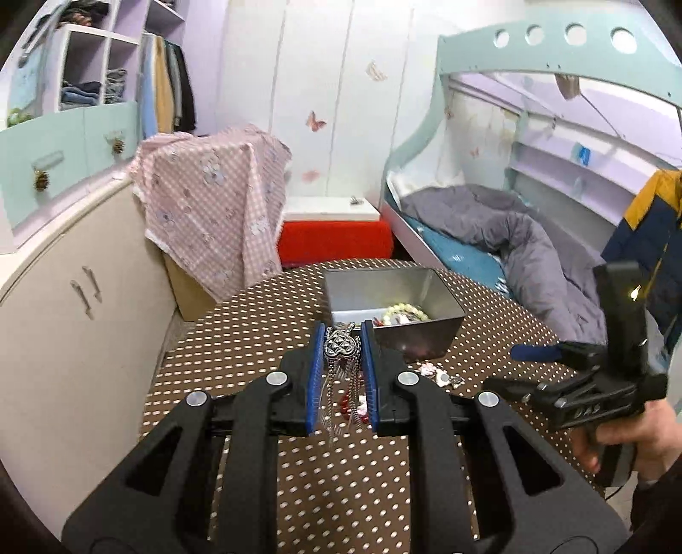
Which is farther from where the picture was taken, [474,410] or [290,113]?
[290,113]

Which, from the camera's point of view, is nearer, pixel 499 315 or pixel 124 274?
pixel 499 315

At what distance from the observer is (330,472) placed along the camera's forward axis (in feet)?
0.54

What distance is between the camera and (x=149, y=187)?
0.74 meters

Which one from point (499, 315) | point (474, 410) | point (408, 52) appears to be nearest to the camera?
point (474, 410)

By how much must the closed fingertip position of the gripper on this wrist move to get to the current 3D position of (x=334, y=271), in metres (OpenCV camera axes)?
(-0.009, -0.026, 0.166)

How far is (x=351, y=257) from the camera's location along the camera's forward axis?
162.3 cm

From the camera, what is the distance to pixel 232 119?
1306mm

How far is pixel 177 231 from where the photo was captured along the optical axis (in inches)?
34.56

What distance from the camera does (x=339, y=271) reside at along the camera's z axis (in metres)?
0.30

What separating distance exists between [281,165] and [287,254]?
1.635 ft

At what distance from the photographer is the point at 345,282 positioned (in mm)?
308

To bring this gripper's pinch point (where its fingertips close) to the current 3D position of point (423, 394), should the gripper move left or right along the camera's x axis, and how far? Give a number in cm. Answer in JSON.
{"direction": "right", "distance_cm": 2.3}

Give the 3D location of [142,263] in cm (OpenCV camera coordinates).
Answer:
(-75.6, 0.0, 78.7)

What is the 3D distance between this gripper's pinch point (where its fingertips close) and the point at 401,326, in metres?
0.12

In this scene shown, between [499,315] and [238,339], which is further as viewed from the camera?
[499,315]

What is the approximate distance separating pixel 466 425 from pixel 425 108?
187.4cm

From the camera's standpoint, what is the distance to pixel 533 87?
1.30 meters

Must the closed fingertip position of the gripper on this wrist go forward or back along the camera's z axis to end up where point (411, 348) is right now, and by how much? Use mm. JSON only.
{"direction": "forward", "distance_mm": 127}

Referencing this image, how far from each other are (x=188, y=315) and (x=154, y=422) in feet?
3.68

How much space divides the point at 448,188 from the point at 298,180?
959 millimetres

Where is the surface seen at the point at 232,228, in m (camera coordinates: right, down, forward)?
(-0.404, -0.130, 0.910)

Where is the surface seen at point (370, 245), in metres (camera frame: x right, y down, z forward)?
(0.168, -0.110, 1.567)

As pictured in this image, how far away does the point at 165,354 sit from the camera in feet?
3.05

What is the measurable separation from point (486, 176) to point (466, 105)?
618mm

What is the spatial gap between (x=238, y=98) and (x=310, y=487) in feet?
5.55

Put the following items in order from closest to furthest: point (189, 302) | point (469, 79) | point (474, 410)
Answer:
point (474, 410) → point (189, 302) → point (469, 79)
